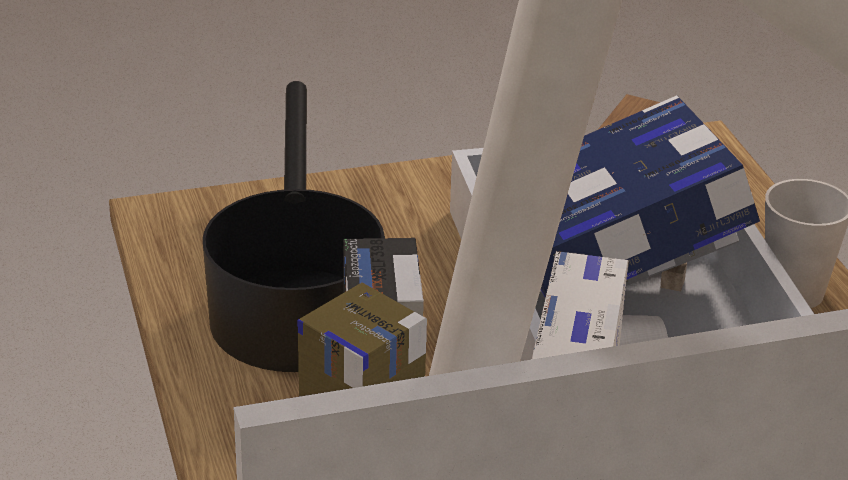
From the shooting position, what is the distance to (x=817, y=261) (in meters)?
1.70

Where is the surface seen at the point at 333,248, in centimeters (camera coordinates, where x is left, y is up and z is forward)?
(8.9, -0.8, 175.0)

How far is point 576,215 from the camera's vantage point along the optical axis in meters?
1.61

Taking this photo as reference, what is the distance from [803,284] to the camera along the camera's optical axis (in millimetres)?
1720

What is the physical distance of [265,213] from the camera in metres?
1.73

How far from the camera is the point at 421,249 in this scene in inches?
71.42

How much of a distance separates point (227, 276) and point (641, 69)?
7.999ft

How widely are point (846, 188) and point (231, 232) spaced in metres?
2.08

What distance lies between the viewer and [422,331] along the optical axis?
54.15 inches

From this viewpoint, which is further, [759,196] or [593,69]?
[759,196]

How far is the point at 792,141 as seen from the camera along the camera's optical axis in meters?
3.67

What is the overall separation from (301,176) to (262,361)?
20.6cm

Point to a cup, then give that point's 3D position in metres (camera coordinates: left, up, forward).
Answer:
[806,241], at (-0.364, -0.001, 1.685)

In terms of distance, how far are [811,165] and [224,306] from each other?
7.207ft

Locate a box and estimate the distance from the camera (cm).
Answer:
(652, 191), 159.4 cm

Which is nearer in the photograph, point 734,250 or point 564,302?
point 564,302

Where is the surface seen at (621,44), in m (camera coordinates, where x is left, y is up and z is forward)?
(-0.447, 0.442, 4.012)

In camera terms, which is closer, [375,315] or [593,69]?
[593,69]

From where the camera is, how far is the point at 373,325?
53.65 inches
